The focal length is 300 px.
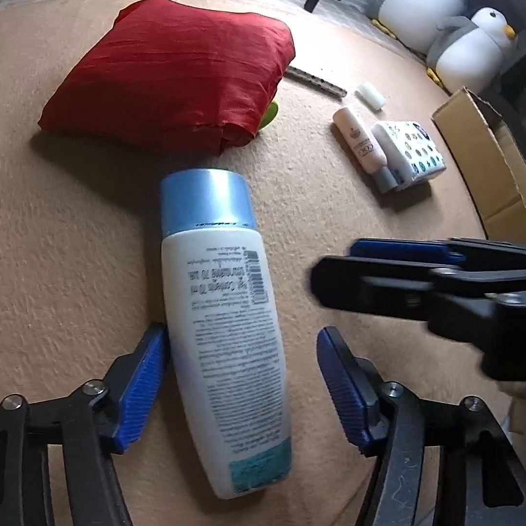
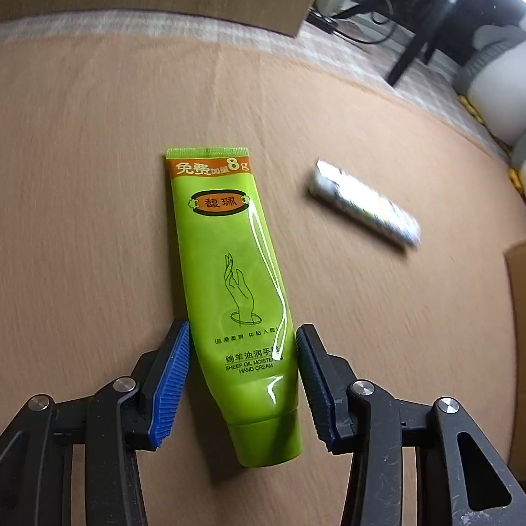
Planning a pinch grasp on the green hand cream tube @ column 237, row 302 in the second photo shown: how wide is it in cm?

About 4.1 cm, judging by the image.

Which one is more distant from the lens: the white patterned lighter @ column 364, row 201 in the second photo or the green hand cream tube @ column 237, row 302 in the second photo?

The white patterned lighter is further.

